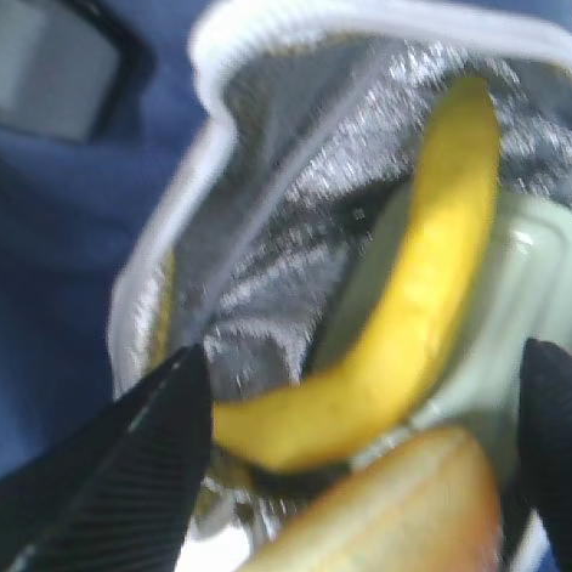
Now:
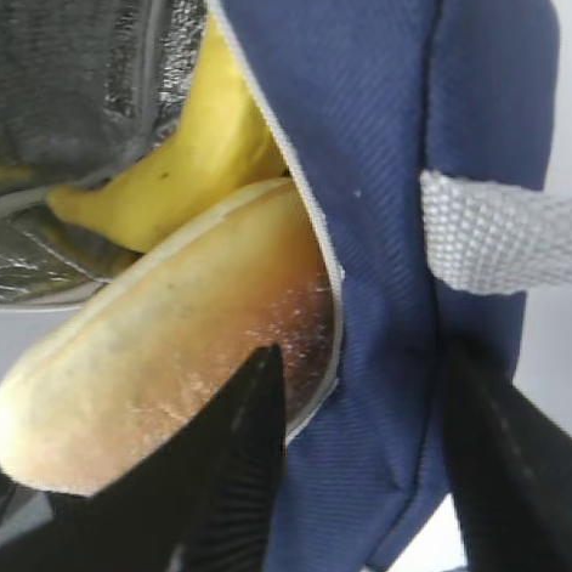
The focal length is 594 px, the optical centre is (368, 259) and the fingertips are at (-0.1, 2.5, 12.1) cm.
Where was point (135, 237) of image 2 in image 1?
[282, 461]
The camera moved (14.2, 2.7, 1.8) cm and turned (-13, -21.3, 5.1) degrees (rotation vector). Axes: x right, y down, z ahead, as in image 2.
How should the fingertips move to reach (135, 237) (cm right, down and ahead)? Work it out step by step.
In image 1: (282, 461)
Lens distortion: small
Without the rotation = (282, 461) rotated by (13, 21.3, -5.1) degrees = (517, 317)
Parallax in x = 517 − 135 = 382 px
Pixels from centre = 517 − 368 = 149 px
Depth = (focal length × move right − pixels from centre × move ahead) ÷ parallax = (594 × 14.2 − 149 × 1.8) ÷ 382 = (8434.8 − 268.2) ÷ 382 = 8166.6 ÷ 382 = 21.4 cm
Right of the camera = (x − centre x) × depth ÷ focal length = (135 − 368) × 21.4 ÷ 594 = -8.4 cm
Down from the camera = (y − centre y) × depth ÷ focal length = (237 − 259) × 21.4 ÷ 594 = -0.8 cm
Offset = (right, down, depth) − fingertips = (-8.4, -0.8, 21.4) − (-0.1, 2.5, 12.1) = (-8.3, -3.3, 9.3) cm
Between the fingers? no
